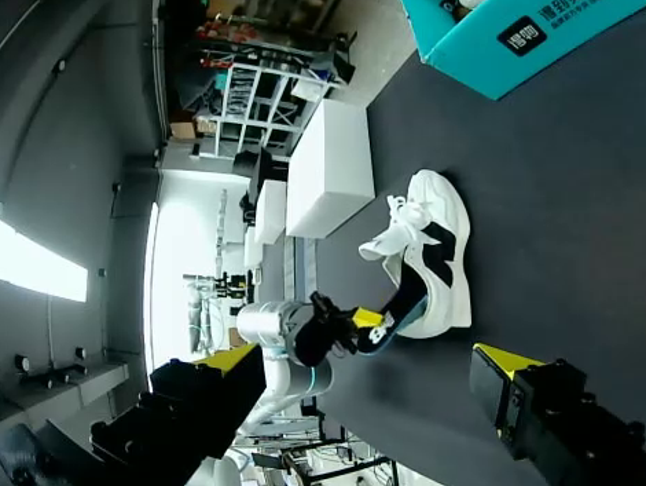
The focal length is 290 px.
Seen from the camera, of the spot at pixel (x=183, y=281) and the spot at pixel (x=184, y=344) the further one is the spot at pixel (x=184, y=344).
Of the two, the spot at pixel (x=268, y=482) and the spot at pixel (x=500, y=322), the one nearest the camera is the spot at pixel (x=500, y=322).
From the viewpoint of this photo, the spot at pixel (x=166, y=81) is 3.6 m away.
